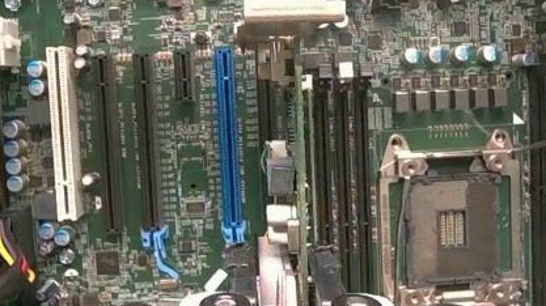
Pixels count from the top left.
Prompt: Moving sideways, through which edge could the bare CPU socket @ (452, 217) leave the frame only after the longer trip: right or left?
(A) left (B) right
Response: (A) left

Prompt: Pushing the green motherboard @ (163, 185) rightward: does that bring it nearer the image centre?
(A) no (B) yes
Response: (B) yes

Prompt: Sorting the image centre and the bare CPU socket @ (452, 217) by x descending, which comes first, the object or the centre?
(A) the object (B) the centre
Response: (A) the object

